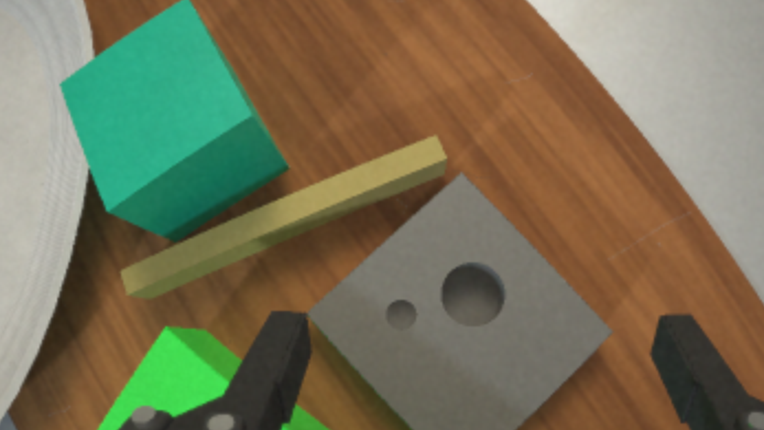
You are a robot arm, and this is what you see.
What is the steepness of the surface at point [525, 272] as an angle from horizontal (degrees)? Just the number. 0
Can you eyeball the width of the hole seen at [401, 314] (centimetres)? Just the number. 1
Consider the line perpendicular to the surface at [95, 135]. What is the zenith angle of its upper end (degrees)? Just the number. 0
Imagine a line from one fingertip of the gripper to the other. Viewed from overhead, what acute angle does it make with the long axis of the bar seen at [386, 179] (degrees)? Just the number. 24
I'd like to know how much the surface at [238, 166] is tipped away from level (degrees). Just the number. 90
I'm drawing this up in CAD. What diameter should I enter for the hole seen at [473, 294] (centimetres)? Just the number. 2
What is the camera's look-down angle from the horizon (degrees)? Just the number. 77
